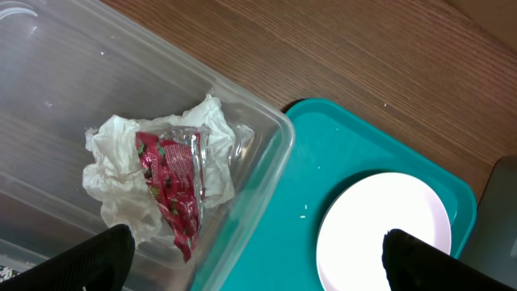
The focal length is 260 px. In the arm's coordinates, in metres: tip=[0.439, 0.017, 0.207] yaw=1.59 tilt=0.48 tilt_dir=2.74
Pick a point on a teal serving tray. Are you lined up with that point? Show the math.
Teal serving tray: pixel (343, 150)
Where the gripper would land: (222, 175)
Error right in the picture ≈ 0.152 m
Error up in the picture ≈ 0.023 m
Picture right, in the arm's axes = (cos(yaw), sin(yaw)) = (cos(1.59), sin(1.59)) = (-0.019, 1.000)
Picture up, in the arm's axes = (-sin(yaw), cos(yaw)) = (-1.000, -0.019)
Move = error right × picture right + error up × picture up = 0.152 × (-0.019, 1.000) + 0.023 × (-1.000, -0.019) = (-0.026, 0.152) m
Target = tip + move = (0.439, 0.017) + (-0.026, 0.152) = (0.413, 0.169) m
Distance to move = √((-0.026)² + 0.152²) = 0.154 m
Lined up (within 0.02 m)? 0.154 ≥ 0.02, so no
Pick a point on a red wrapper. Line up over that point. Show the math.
Red wrapper: pixel (171, 150)
Where the gripper would land: (222, 175)
Error right in the picture ≈ -0.048 m
Error up in the picture ≈ 0.025 m
Picture right, in the arm's axes = (cos(yaw), sin(yaw)) = (cos(1.59), sin(1.59)) = (-0.019, 1.000)
Picture up, in the arm's axes = (-sin(yaw), cos(yaw)) = (-1.000, -0.019)
Move = error right × picture right + error up × picture up = -0.048 × (-0.019, 1.000) + 0.025 × (-1.000, -0.019) = (-0.024, -0.048) m
Target = tip + move = (0.439, 0.017) + (-0.024, -0.048) = (0.415, -0.031) m
Distance to move = √((-0.024)² + (-0.048)²) = 0.054 m
Lined up already (within 0.02 m)? 0.054 ≥ 0.02, so no
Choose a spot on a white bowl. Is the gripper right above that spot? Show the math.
White bowl: pixel (390, 201)
Where the gripper would land: (222, 175)
Error right in the picture ≈ 0.217 m
Error up in the picture ≈ -0.043 m
Picture right, in the arm's axes = (cos(yaw), sin(yaw)) = (cos(1.59), sin(1.59)) = (-0.019, 1.000)
Picture up, in the arm's axes = (-sin(yaw), cos(yaw)) = (-1.000, -0.019)
Move = error right × picture right + error up × picture up = 0.217 × (-0.019, 1.000) + (-0.043) × (-1.000, -0.019) = (0.039, 0.218) m
Target = tip + move = (0.439, 0.017) + (0.039, 0.218) = (0.478, 0.235) m
Distance to move = √(0.039² + 0.218²) = 0.221 m
Lined up (within 0.02 m)? 0.221 ≥ 0.02, so no
